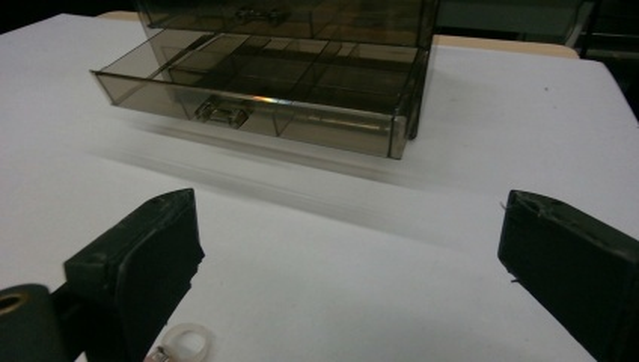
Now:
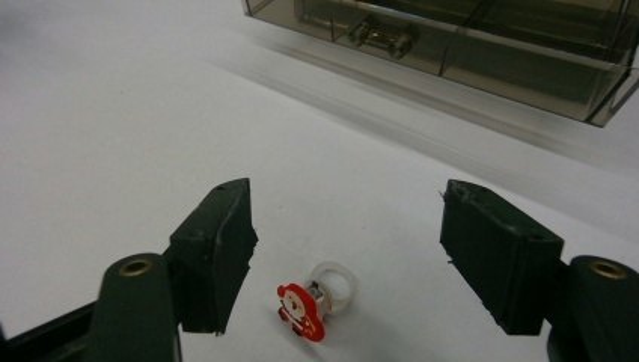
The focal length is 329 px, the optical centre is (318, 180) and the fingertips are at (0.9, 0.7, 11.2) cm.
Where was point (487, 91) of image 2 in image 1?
[317, 144]
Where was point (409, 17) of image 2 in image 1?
[239, 95]
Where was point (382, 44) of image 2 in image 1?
[222, 118]
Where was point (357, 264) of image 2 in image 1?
[213, 320]
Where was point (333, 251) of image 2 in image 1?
[193, 312]
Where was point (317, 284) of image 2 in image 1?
[162, 348]
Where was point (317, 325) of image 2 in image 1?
out of view
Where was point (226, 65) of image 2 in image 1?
[100, 152]
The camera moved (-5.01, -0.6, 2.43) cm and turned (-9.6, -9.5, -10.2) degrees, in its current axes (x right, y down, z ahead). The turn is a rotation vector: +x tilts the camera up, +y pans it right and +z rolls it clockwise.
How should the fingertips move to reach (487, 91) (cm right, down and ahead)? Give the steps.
Match in image 1: (317, 144)
Lens distortion: small
Corrected for the turn = (317, 144) rotated by (9.6, 9.5, 10.2) degrees = (385, 91)
Shift in x = 385 - 487 = -102 px
Pixels from centre = 385 - 318 = 67 px
Depth = (focal length · move right - pixels from centre · move ahead) / shift = (329 · (-5.01) - 67 · 2.43) / (-102) = (-1648.29 - 162.81) / (-102) = -1811.1 / (-102) = 17.8 cm
Right of the camera = (x - centre x) · depth / focal length = (487 - 318) · 17.8 / 329 = 9.1 cm
Down from the camera = (y - centre y) · depth / focal length = (91 - 180) · 17.8 / 329 = -4.8 cm
Offset = (right, down, depth) - fingertips = (9.1, -4.8, 17.8) - (0.9, 0.7, 11.2) = (8.2, -5.5, 6.6) cm
If I closed now, would that point be between the fingertips? no
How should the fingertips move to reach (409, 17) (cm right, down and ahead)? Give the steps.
Match in image 1: (239, 95)
Lens distortion: small
Corrected for the turn = (239, 95) rotated by (9.6, 9.5, 10.2) degrees = (314, 27)
Shift in x = 314 - 409 = -95 px
Pixels from centre = 314 - 318 = -4 px
Depth = (focal length · move right - pixels from centre · move ahead) / shift = (329 · (-5.01) - (-4) · 2.43) / (-95) = (-1648.29 - (-9.72)) / (-95) = -1638.57 / (-95) = 17.2 cm
Right of the camera = (x - centre x) · depth / focal length = (409 - 318) · 17.2 / 329 = 4.8 cm
Down from the camera = (y - centre y) · depth / focal length = (17 - 180) · 17.2 / 329 = -8.5 cm
Offset = (right, down, depth) - fingertips = (4.8, -8.5, 17.2) - (0.9, 0.7, 11.2) = (3.9, -9.2, 6.0) cm
If I closed now, would that point be between the fingertips? no
